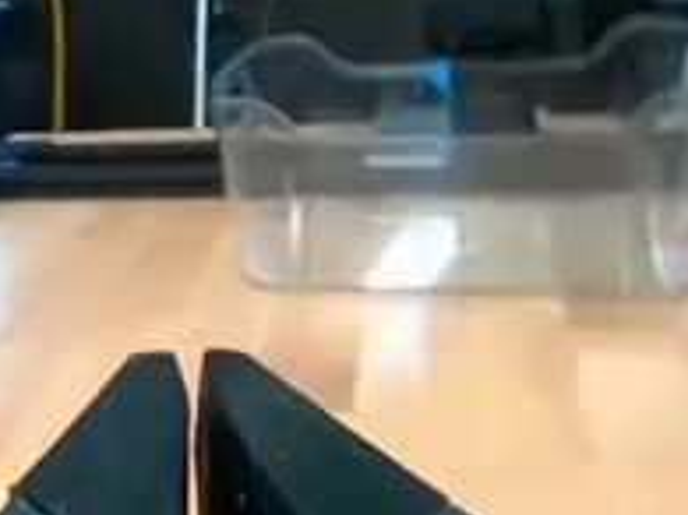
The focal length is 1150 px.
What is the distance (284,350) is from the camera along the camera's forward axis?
563mm

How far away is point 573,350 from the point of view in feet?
1.841

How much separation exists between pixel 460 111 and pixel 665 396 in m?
0.268

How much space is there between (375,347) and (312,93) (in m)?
0.222

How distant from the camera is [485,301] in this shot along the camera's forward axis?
616 millimetres

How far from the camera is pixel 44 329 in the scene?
0.592 m

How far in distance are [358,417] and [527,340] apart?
0.108 metres

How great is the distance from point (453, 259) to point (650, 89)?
17.2cm

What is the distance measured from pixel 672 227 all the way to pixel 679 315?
0.074m

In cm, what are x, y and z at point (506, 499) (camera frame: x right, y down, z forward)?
(5.6, 8.8, 44.9)

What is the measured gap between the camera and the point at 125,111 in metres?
3.067

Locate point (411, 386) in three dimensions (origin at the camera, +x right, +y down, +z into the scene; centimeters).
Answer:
(2.6, 5.7, 53.2)

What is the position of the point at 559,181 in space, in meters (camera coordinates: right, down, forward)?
(0.109, -0.041, 0.654)

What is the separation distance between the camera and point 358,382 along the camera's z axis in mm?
536

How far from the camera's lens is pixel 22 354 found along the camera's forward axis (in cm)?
56.5

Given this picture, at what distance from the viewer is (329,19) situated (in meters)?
1.159

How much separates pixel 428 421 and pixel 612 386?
8.4 cm

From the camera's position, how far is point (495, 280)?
2.106ft
